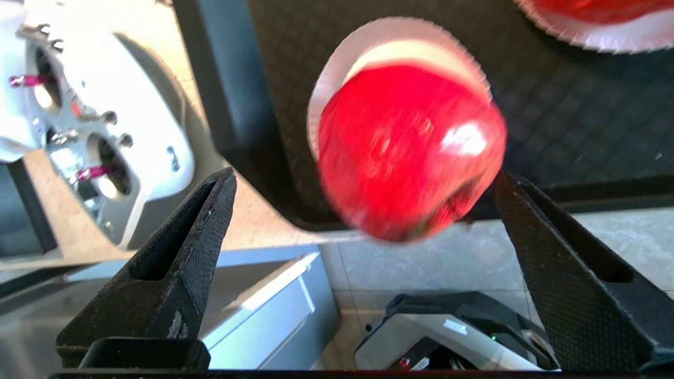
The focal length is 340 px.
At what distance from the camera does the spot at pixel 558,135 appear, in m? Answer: 0.158 metres
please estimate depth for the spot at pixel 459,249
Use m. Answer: 1.038 metres
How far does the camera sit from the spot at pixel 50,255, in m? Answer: 0.484 metres
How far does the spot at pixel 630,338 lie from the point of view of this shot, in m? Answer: 0.063 metres
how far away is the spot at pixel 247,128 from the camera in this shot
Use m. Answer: 0.223 metres
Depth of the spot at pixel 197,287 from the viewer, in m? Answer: 0.086 metres
